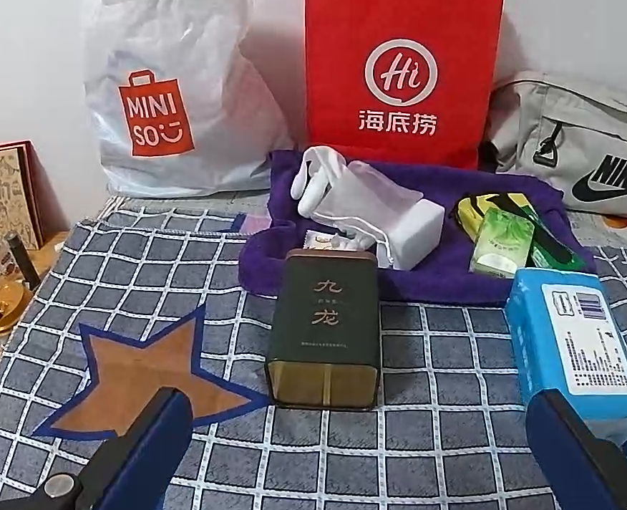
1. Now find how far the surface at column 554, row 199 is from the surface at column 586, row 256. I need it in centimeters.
Approximately 10.5 centimeters
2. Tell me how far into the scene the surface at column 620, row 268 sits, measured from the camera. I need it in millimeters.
Approximately 441 millimeters
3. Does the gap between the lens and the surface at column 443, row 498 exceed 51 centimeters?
No
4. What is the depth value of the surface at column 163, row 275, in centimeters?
Approximately 44.7 centimeters
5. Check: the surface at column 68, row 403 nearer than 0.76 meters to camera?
Yes
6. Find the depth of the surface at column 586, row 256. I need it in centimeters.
Approximately 41.1 centimeters
